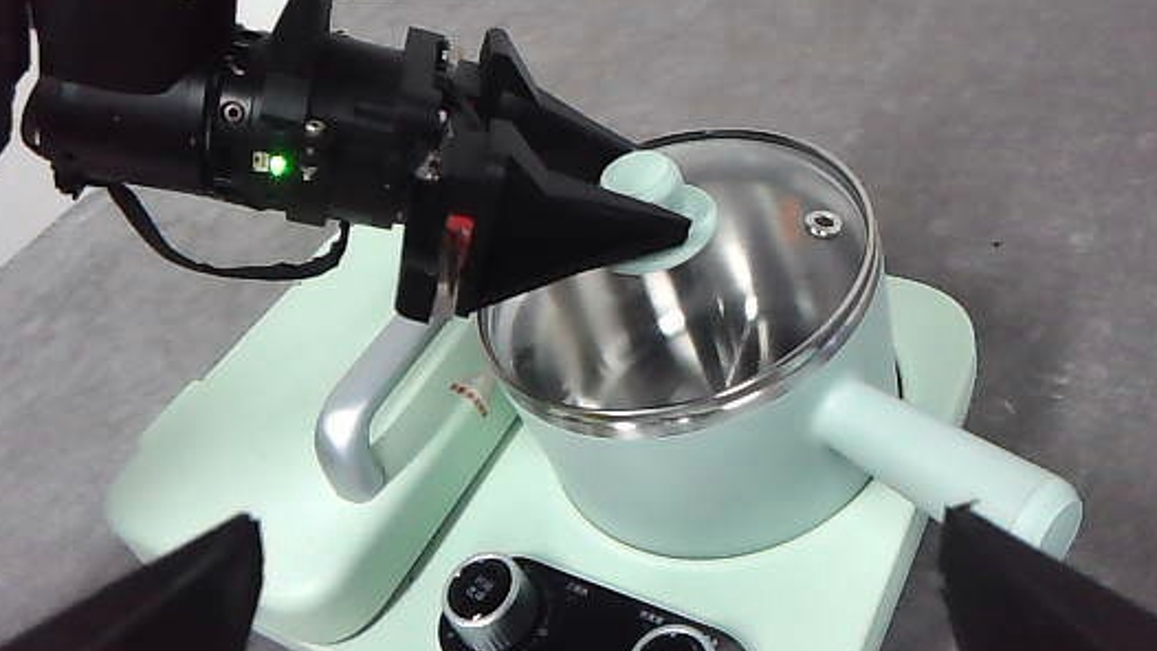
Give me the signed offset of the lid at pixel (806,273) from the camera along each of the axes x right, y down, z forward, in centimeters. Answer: (7.3, -1.1, 34.9)
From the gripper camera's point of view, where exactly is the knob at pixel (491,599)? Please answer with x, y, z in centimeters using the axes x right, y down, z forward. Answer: (-4.2, 11.2, 37.9)
